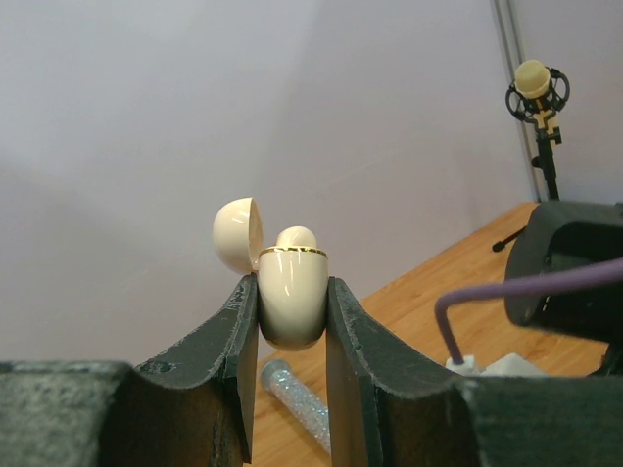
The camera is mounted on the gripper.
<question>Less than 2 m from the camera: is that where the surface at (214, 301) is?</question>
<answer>Yes.</answer>
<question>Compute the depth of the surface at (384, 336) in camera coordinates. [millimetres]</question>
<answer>Around 94 mm.</answer>
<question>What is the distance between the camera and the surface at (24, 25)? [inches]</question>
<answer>21.5 in.</answer>
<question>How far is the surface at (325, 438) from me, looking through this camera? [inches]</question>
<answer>I'd say 18.9 in.</answer>
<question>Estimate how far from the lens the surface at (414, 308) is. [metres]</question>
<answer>Looks like 0.722 m.</answer>
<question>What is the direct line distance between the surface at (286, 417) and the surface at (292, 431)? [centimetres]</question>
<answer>Roughly 3.0 cm in a straight line.</answer>
